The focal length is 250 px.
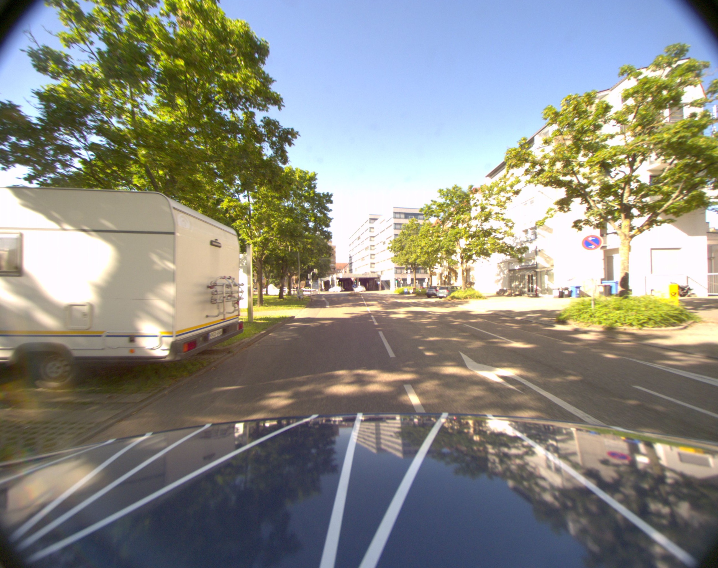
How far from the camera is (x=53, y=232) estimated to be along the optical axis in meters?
3.51

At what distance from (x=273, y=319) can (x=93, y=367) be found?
28.8 feet

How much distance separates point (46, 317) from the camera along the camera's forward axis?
11.6 feet

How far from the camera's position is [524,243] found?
2619 centimetres

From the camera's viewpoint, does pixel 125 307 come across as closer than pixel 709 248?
Yes

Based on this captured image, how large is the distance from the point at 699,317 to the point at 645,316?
491 cm

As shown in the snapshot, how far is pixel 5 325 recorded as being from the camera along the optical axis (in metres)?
3.51

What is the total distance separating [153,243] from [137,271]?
47 cm

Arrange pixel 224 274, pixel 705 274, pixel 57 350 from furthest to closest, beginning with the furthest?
pixel 705 274 > pixel 224 274 > pixel 57 350

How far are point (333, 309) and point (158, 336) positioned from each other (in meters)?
14.7

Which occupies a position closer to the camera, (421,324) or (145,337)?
(145,337)

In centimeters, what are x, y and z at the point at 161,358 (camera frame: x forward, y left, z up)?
(361, 285, -102)

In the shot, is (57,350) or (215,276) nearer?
(57,350)

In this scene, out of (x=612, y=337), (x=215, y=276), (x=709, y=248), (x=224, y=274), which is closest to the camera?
(x=215, y=276)

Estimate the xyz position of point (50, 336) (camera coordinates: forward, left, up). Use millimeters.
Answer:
(3543, 4351, -689)

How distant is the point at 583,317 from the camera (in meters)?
9.44

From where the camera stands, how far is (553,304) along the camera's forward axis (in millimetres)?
17210

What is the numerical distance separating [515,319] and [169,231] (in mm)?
13667

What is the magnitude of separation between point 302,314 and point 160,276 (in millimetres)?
12206

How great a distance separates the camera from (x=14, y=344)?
3.51 meters

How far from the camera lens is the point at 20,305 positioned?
3508mm

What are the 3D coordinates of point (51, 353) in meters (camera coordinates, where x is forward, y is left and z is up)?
(3.53, 4.33, -0.93)

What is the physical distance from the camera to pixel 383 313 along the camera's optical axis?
48.6ft
